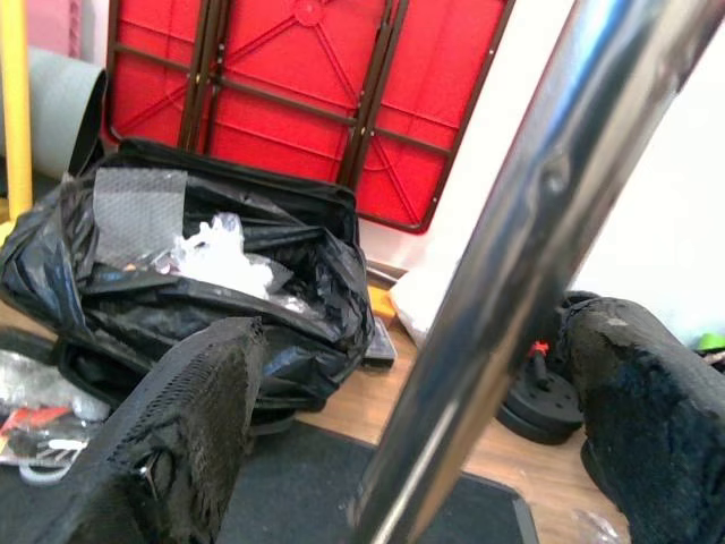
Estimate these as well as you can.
Distance, the pole at (499,261) to the spot at pixel (189,279)? Measure in cm. A rough figure will do.

57 cm

Tell me the distance between the spot at pixel (76,204) and the spot at pixel (564,508). Measure in cm. A rough figure will do.

92 cm

What's the z-distance of the pole at (499,261) from the camera? Measure in cm. A rough figure will do.

11 cm

Roughly how far is the spot at pixel (364,112) from the spot at pixel (175,384) in the actual scene? Measure in cm. A rough figure will do.

107 cm

Estimate, in the real 3D scene, the distance from the spot at pixel (239,133) to the spot at pixel (642,141). Measure in cm. A rough figure will do.

113 cm

camera to the spot at pixel (364,112) longer than camera to the spot at pixel (175,384)?

yes

i need the depth for the spot at pixel (564,508)
Measure in cm. A rough figure will do.

79 cm

